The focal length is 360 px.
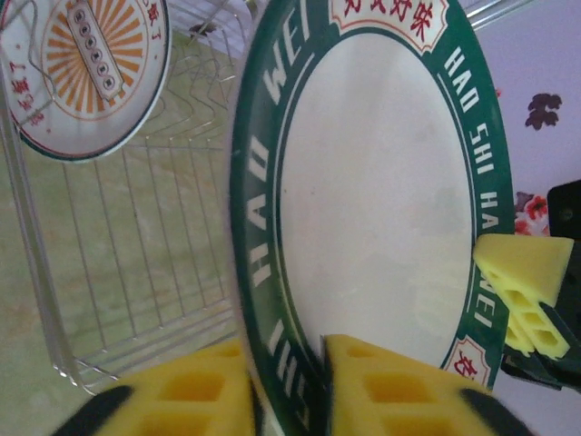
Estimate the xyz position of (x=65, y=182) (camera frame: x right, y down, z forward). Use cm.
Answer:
(-22.1, -3.5, 34.8)

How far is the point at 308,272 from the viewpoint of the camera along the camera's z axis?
0.105 metres

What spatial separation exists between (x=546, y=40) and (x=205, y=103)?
0.530 m

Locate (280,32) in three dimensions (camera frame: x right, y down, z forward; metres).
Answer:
(-0.002, -0.040, 0.077)

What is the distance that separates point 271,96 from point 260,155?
14 mm

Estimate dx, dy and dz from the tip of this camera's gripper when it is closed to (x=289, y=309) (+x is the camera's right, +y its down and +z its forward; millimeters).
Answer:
(-1, -8, -11)

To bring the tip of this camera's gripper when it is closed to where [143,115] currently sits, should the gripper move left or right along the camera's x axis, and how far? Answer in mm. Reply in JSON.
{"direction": "left", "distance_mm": 112}

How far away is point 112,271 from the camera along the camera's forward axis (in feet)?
1.201

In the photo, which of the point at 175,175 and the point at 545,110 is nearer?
the point at 175,175

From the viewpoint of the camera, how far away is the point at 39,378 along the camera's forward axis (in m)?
0.299

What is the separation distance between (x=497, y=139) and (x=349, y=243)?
4.59 inches

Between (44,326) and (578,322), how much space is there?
379 mm

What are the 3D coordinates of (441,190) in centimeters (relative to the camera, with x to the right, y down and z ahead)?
(7.2, -1.3, 17.0)

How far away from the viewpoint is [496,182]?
0.610ft

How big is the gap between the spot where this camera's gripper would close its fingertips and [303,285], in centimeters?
1.4

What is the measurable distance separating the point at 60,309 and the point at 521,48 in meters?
0.719

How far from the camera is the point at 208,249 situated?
1.541 ft

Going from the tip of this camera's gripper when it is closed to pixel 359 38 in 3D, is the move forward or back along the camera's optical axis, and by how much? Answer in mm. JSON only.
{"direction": "forward", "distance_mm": 19}

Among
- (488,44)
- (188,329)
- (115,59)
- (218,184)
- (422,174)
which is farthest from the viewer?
(488,44)

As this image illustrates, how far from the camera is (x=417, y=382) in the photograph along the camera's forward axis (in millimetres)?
66

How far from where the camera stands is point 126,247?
0.383m

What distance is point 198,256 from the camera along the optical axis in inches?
17.87

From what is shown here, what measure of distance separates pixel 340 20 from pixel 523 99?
0.600 m

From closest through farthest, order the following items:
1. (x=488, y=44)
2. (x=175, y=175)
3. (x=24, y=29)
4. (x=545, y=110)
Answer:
(x=24, y=29) → (x=175, y=175) → (x=545, y=110) → (x=488, y=44)

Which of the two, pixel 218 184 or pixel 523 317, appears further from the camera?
pixel 218 184

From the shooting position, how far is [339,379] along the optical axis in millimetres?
66

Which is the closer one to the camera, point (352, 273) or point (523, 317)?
point (352, 273)
